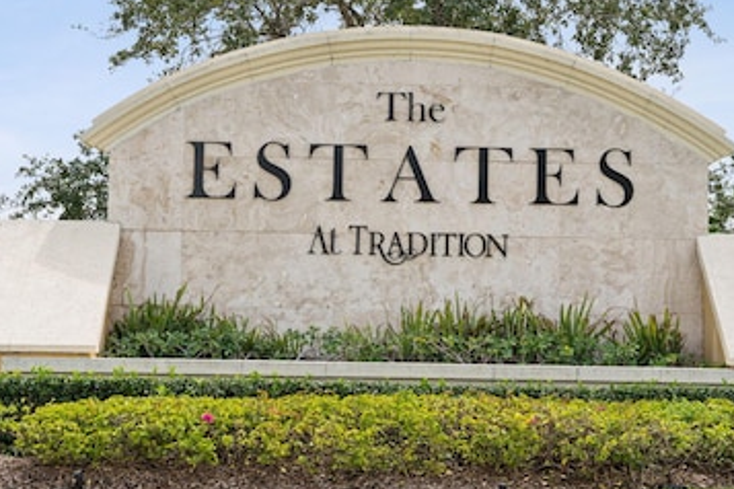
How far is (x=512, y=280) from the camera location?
16.8m

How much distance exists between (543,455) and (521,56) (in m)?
7.04

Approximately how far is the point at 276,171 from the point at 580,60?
150 inches

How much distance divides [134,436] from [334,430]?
151cm

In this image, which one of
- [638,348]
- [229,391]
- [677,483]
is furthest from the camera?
[638,348]

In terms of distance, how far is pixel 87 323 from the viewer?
15.5m

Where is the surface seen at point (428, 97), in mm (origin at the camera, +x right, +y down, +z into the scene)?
(731, -1742, 16962)

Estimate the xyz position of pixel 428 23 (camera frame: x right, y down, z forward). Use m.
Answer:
(1.07, -3.85, 24.91)

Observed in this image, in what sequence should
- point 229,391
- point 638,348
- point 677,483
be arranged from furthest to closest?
point 638,348, point 229,391, point 677,483

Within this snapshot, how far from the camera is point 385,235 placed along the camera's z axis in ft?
55.3

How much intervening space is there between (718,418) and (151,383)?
5208 mm

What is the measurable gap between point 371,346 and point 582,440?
5309 millimetres

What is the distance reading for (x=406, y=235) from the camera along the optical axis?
55.3 feet

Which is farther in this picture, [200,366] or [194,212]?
[194,212]

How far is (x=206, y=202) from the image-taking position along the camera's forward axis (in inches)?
668

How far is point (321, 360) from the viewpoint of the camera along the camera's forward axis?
15.9 metres

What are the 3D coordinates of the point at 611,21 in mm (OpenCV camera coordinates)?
(4407, -4020, 25648)

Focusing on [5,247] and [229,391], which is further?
[5,247]

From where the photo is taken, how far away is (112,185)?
17.1m

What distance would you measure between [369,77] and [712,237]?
4.48 metres

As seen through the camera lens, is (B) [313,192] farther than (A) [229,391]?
Yes

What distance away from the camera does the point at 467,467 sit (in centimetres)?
1102

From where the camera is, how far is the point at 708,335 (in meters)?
16.4
